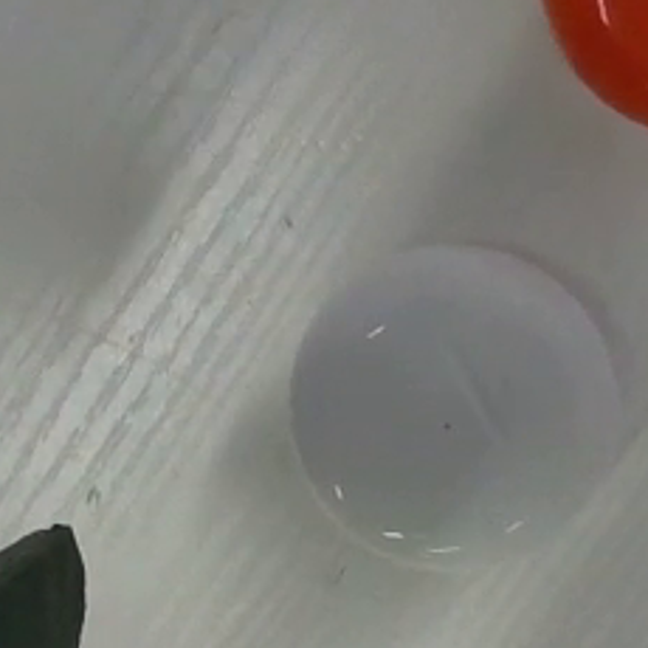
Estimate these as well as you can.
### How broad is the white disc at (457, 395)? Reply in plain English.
roughly 53 millimetres

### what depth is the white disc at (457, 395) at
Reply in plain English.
Roughly 176 millimetres.

